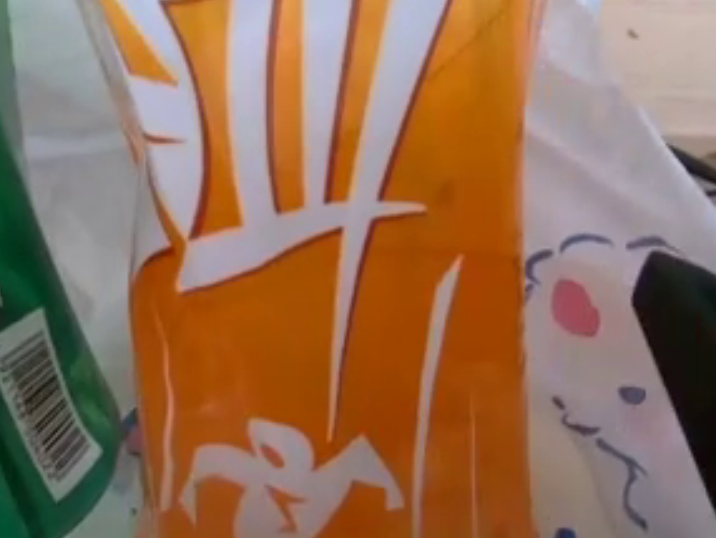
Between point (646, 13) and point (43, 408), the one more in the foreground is point (43, 408).
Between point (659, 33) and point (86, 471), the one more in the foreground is point (86, 471).
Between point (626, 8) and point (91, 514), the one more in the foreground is point (91, 514).
